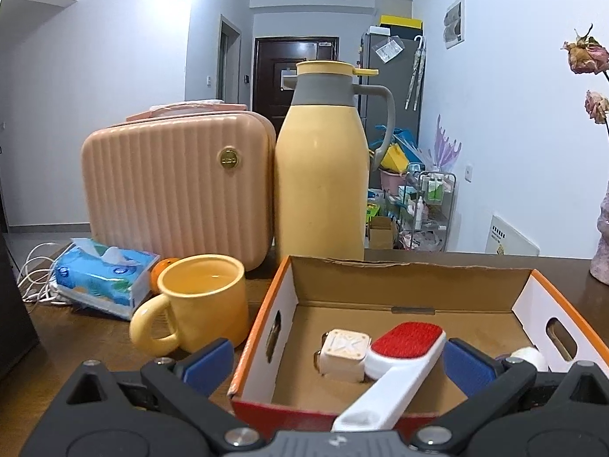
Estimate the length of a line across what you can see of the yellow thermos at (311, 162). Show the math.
Physical size ≈ 13.5 cm
Opposite edges: (274, 154), (368, 176)
Size in pixels = √((368 − 274)² + (176 − 154)²) = 97 px
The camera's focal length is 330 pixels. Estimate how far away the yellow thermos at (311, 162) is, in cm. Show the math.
Depth = focal length × physical size ÷ size in pixels = 330 × 13.5 ÷ 97 = 45.9 cm
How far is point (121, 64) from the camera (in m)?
1.96
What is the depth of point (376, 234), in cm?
216.6
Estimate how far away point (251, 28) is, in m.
3.65
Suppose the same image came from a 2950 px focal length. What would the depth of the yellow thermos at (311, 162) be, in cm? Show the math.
Depth = focal length × physical size ÷ size in pixels = 2950 × 13.5 ÷ 97 = 410.6 cm
